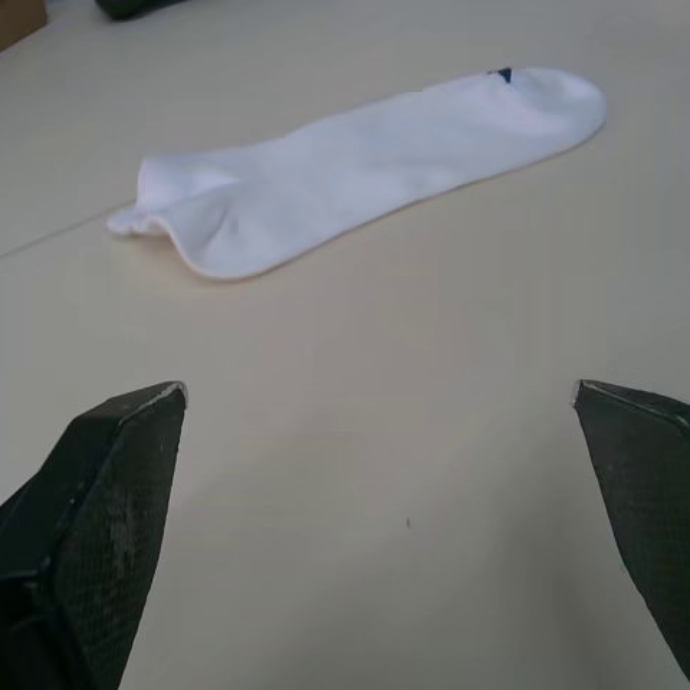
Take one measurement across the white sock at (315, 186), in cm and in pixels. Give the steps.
True span: about 22.0 cm
Edge pixels: (128, 234), (604, 114)
Span in the image = sqrt((604 - 128)^2 + (234 - 114)^2) = 491 px
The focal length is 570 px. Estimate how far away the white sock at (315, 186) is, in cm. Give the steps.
Depth = focal length * true span / span in the image = 570 * 22.0 / 491 = 25.5 cm
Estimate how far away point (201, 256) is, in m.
0.217
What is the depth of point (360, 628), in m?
0.090
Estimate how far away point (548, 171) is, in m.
0.235
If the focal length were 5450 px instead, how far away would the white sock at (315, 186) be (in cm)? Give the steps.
Depth = focal length * true span / span in the image = 5450 * 22.0 / 491 = 244.2 cm
